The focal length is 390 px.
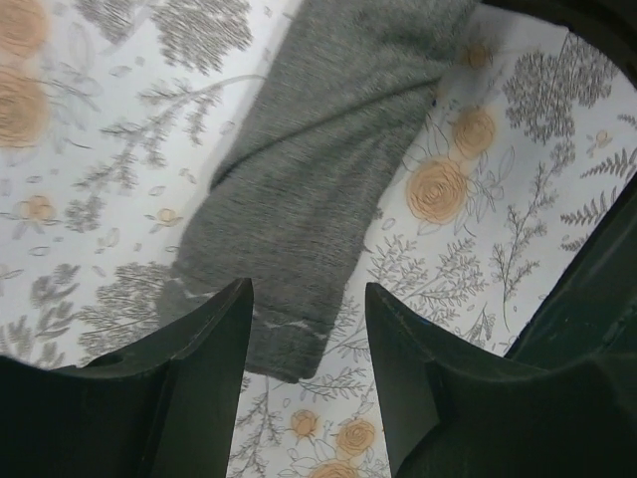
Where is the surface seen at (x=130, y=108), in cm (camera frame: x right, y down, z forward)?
(-9.4, -7.0, 20.2)

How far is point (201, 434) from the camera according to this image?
0.278ft

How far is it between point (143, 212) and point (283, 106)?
0.096 metres

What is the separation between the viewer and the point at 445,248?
248 mm

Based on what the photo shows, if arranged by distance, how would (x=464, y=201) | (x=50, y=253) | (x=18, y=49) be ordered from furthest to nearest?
1. (x=464, y=201)
2. (x=50, y=253)
3. (x=18, y=49)

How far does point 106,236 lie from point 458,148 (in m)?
0.210

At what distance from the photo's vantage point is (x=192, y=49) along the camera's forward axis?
0.200 meters

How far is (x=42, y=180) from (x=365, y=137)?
17.0cm

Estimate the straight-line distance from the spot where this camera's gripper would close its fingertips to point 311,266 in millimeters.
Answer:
63

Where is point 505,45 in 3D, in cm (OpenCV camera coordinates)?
(11.4, -11.5, 22.6)

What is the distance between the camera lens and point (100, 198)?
20.9 centimetres

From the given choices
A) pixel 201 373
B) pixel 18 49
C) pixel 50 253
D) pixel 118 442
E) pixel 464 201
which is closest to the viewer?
pixel 118 442

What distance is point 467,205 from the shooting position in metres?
0.244

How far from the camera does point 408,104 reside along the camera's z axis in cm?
19.4

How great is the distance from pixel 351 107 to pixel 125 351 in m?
0.151

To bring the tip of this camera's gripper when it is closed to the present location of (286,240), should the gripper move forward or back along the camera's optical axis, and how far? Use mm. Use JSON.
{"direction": "forward", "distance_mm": 57}

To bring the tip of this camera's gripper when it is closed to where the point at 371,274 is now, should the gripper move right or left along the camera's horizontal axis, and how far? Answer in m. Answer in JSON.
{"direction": "right", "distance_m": 0.039}

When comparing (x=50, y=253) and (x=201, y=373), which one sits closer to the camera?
(x=201, y=373)

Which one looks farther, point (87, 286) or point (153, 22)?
point (87, 286)

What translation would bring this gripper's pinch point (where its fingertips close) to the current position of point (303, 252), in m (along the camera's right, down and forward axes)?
(-0.003, -0.013, 0.061)

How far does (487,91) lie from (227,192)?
16.4 cm

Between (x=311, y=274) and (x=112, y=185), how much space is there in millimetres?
117

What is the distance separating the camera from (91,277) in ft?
0.713

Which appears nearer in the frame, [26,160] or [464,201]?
[26,160]

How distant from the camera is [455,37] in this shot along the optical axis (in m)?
0.180

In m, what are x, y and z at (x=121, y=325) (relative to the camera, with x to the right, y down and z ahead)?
(-0.110, 0.048, 0.226)

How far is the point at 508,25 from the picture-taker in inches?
8.80
